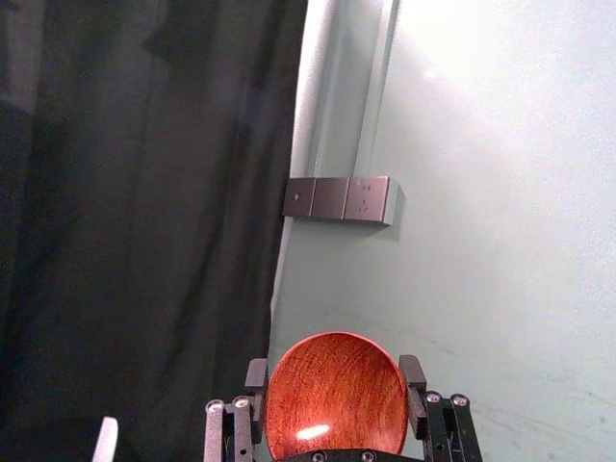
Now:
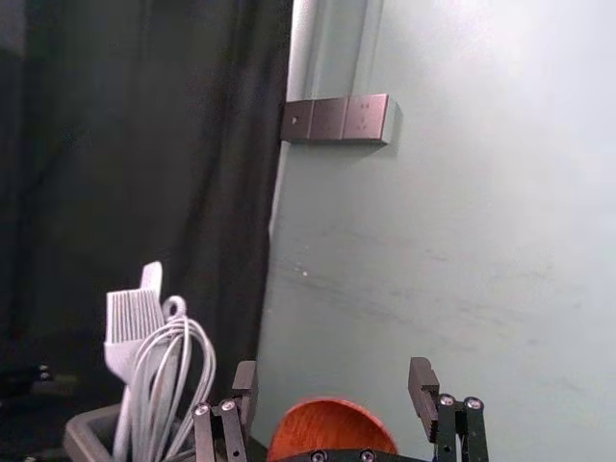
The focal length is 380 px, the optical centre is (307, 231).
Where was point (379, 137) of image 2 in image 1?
[381, 219]
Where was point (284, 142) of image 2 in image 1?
[287, 218]
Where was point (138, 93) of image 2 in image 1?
[141, 176]
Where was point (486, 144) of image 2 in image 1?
[491, 233]
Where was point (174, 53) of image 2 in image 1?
[179, 136]
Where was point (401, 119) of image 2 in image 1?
[403, 202]
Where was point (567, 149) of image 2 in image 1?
[576, 243]
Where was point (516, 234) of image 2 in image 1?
[527, 331]
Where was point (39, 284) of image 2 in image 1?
[28, 370]
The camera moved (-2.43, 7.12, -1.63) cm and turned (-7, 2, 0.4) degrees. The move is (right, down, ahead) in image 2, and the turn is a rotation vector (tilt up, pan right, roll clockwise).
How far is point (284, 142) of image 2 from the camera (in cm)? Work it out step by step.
Same point in image 1: (287, 218)
Lens distortion: small
Corrected for the turn = (287, 218) rotated by (7, -2, -0.4) degrees = (273, 171)
Shift in y = 171 - 142 = 29 px
Pixels from centre = 171 - 231 = -60 px
Depth = (focal length × move down - pixels from centre × move ahead) / shift = (380 × 7.12 - (-60) × (-1.63)) / 29 = (2705.6 - 97.8) / 29 = 2607.8 / 29 = 89.9 cm
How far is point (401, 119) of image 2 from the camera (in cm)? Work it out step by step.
Same point in image 1: (403, 202)
Lens distortion: small
Corrected for the turn = (403, 202) rotated by (7, -2, -0.4) degrees = (390, 154)
Shift in y = 154 - 119 = 35 px
Pixels from centre = 154 - 231 = -77 px
Depth = (focal length × move down - pixels from centre × move ahead) / shift = (380 × 7.12 - (-77) × (-1.63)) / 35 = (2705.6 - 125.51) / 35 = 2580.09 / 35 = 73.7 cm
